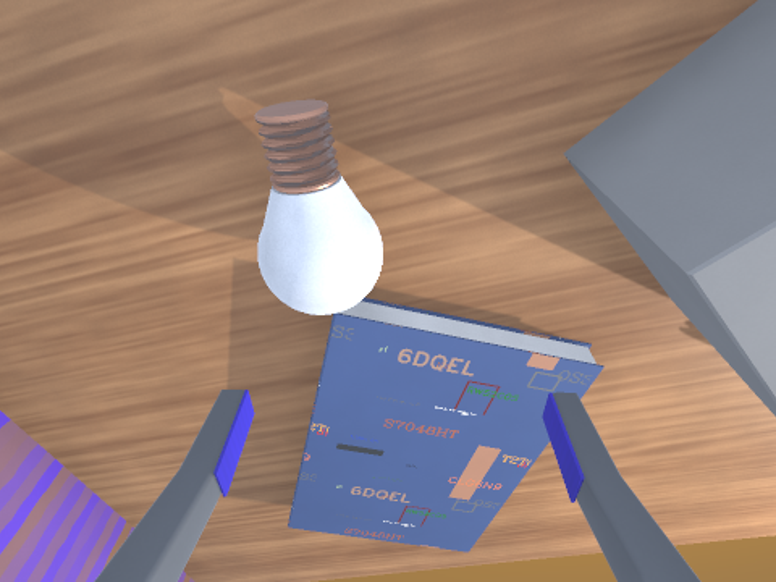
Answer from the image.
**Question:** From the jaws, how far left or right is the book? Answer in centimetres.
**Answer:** 1.9 right

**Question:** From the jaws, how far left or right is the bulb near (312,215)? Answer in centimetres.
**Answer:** 3.0 left

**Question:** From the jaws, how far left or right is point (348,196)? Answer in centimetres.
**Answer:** 1.9 left

